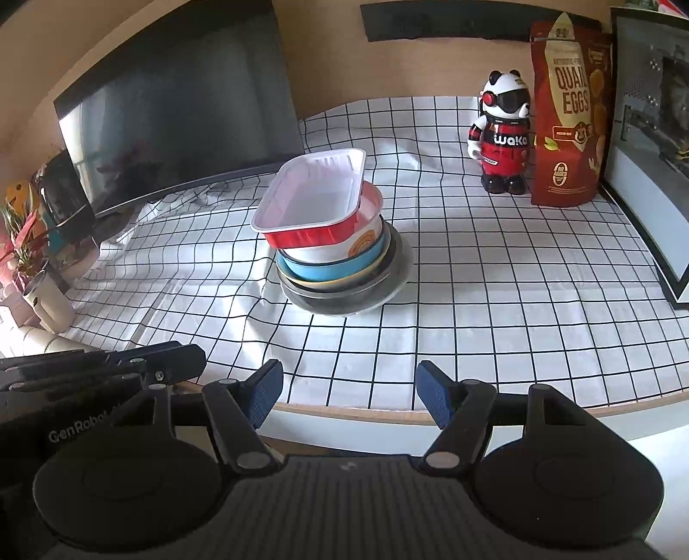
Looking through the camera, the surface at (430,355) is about 37.2 centimetres away.
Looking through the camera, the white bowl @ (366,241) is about 37.3 centimetres away.
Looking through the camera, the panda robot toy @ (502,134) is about 48.0 centimetres away.
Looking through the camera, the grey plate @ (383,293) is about 39.3 centimetres away.
